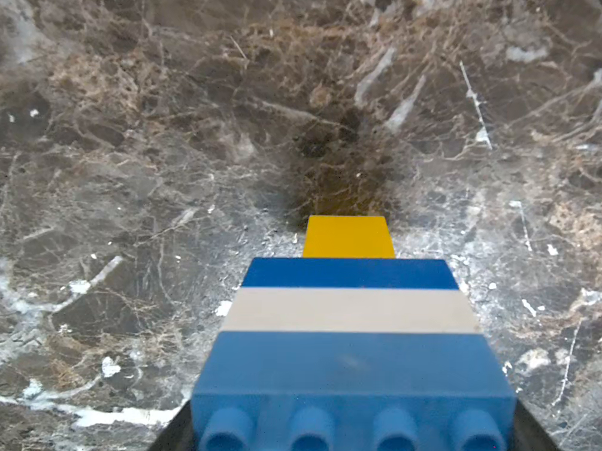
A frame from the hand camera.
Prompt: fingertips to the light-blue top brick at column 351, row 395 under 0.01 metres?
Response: no

